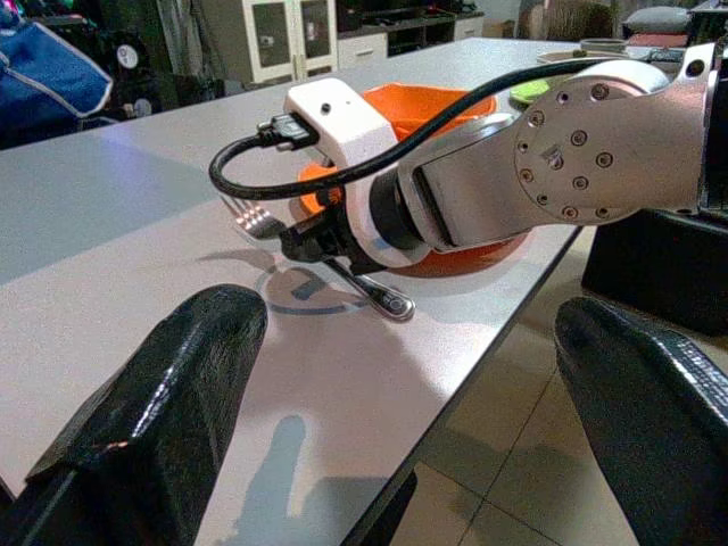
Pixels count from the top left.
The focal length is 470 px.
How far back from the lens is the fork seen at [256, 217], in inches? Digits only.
13.1
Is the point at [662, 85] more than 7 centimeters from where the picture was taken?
Yes
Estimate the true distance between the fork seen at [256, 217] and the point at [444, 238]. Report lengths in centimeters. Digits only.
15.6
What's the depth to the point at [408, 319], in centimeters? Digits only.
28.9
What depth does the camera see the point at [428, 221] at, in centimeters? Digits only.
23.1
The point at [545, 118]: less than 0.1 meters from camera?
No
